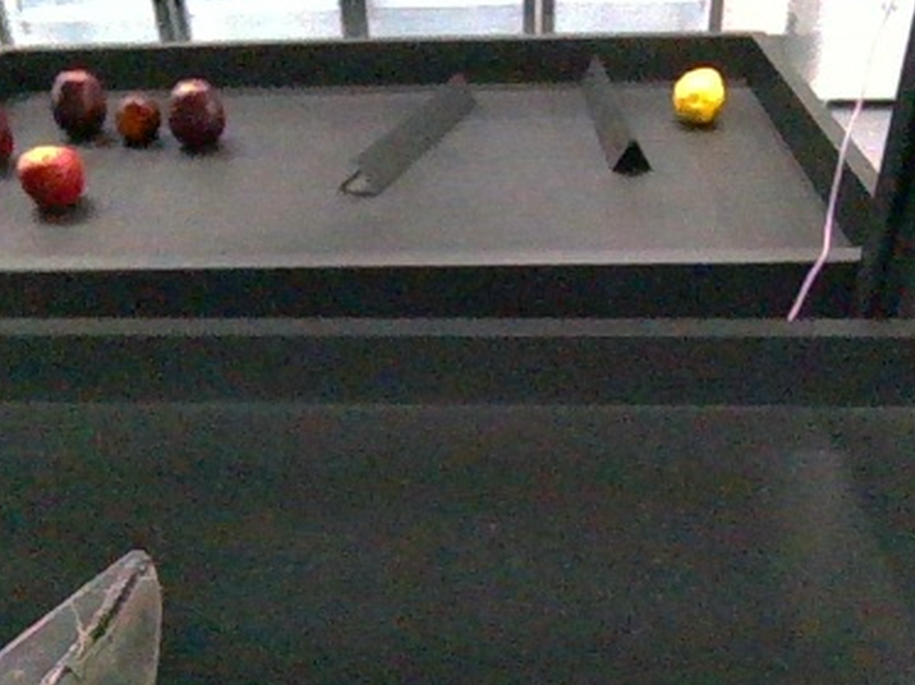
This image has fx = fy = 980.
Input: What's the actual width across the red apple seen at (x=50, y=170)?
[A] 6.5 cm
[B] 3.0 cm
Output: A
